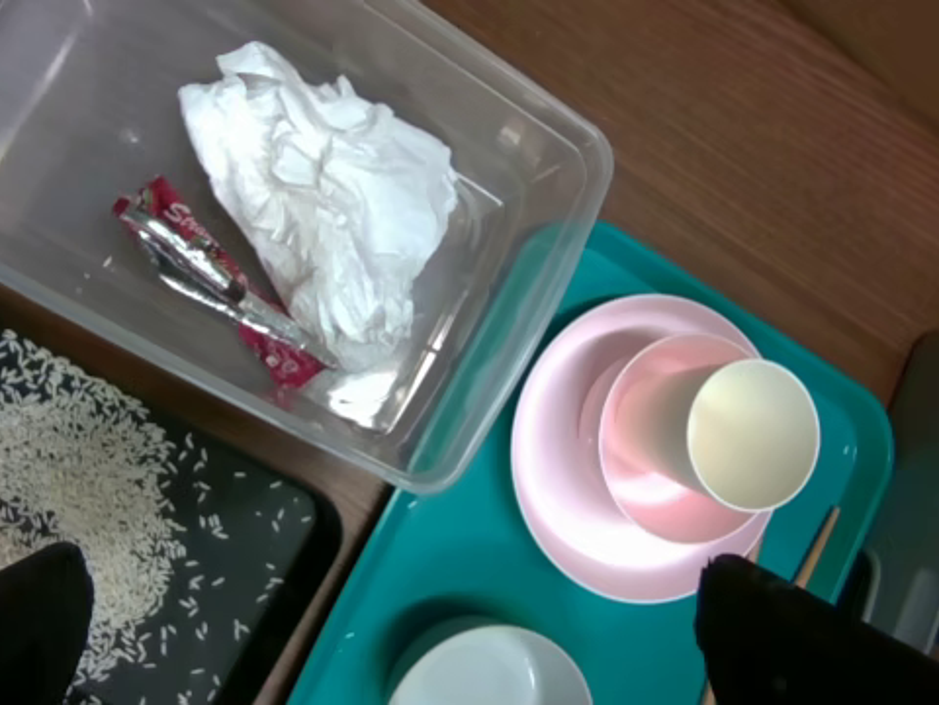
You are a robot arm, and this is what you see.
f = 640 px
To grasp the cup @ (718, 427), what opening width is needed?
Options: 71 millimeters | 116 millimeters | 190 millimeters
71 millimeters
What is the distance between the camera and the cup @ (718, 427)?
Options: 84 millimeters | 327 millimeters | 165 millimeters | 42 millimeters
327 millimeters
